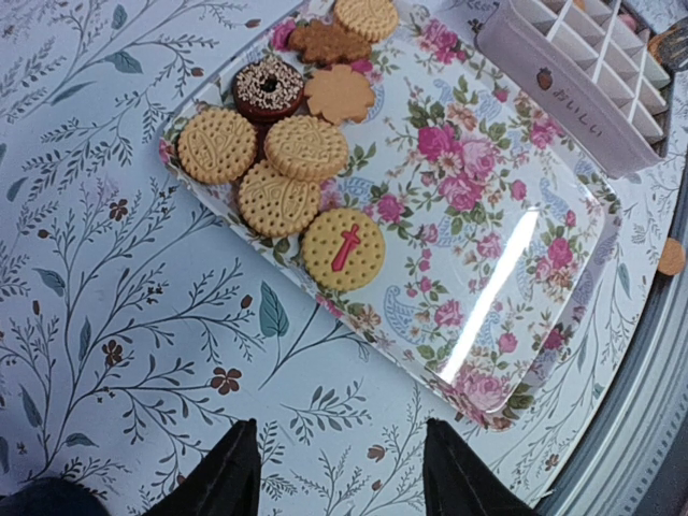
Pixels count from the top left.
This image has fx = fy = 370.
<question>need width of the round golden cookie at (342,246)
A. 1.9 inches
B. 1.1 inches</question>
<answer>A.</answer>
<question>how far is the floral tray at (492,210) from the round golden cookie at (342,246) in real life
A. 9.2 inches
B. 6.3 inches
C. 4.3 inches
D. 2.9 inches</question>
<answer>C.</answer>
